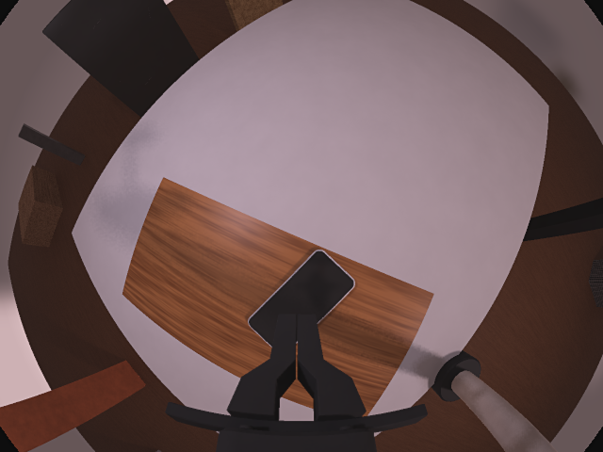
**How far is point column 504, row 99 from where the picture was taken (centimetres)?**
Estimated at 32.8 cm.

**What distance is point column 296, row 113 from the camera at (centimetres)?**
Close to 35.4 cm.

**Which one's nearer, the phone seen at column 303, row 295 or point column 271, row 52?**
The phone seen at column 303, row 295.

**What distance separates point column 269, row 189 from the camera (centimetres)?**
Roughly 33.7 cm from the viewpoint.

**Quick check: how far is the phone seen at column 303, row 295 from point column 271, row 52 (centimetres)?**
approx 48.6 cm

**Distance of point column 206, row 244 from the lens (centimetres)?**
That's 33.2 cm.

